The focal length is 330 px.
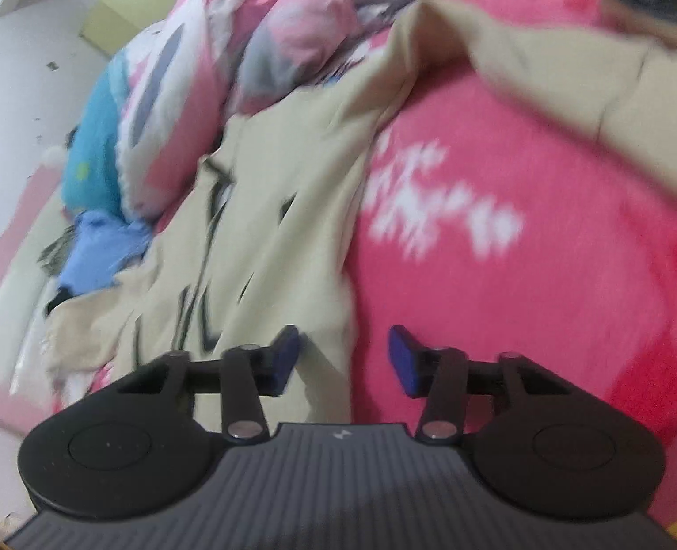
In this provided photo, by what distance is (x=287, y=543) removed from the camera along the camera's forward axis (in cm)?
3.4

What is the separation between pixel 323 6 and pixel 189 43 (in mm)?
241

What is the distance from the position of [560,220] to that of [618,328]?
0.195ft

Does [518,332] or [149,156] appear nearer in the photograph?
[518,332]

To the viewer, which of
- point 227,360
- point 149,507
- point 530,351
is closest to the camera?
point 149,507

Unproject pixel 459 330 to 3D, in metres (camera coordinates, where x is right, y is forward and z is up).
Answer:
(0.055, 0.142, -0.026)

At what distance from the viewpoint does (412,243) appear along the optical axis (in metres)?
0.18

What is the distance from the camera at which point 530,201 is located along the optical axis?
0.15 m

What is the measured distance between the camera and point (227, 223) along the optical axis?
0.37 m

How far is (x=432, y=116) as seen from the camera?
23.4 cm

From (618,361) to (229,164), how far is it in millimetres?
493

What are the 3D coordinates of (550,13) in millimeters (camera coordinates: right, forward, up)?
(212, 199, 259)

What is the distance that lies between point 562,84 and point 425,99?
0.467 ft

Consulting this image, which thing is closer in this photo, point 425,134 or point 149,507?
point 149,507

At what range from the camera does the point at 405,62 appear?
0.24 meters

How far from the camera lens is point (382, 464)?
0.164 ft

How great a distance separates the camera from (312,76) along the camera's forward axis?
0.43 m

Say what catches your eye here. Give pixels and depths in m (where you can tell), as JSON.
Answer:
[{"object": "sleeve", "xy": [535, 73]}, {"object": "pink cover", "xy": [513, 272], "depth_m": 0.136}]
